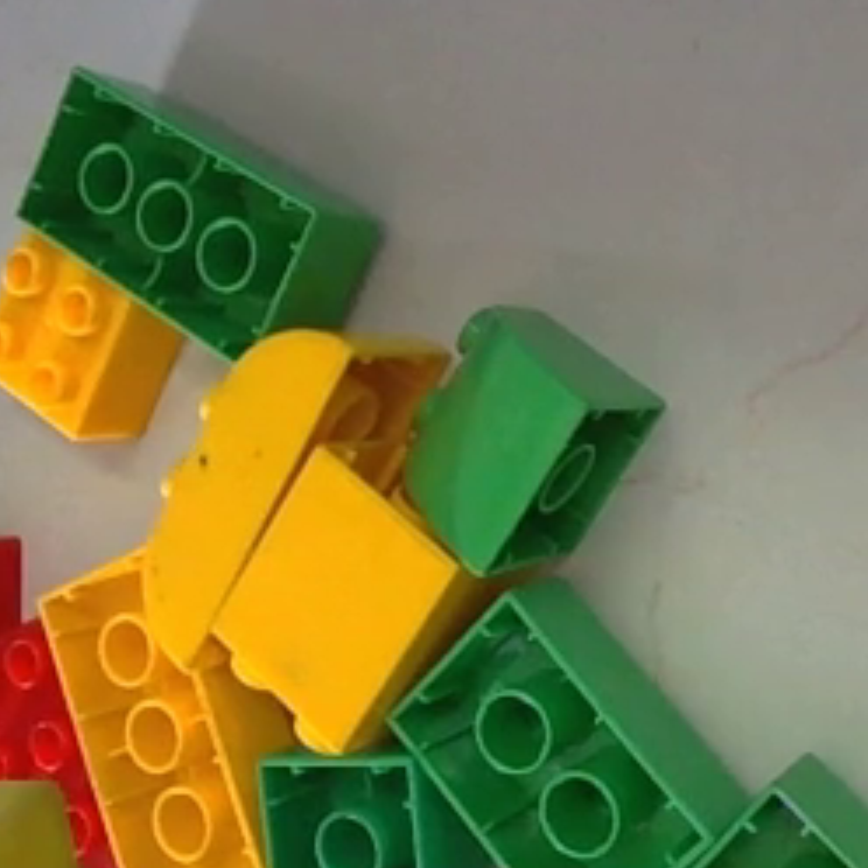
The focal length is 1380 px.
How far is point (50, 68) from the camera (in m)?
0.288
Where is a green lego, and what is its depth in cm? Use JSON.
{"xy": [565, 761], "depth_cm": 21.6}
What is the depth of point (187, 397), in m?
0.269
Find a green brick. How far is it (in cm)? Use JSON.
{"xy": [208, 229], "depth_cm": 24.2}
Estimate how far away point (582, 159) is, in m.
0.233
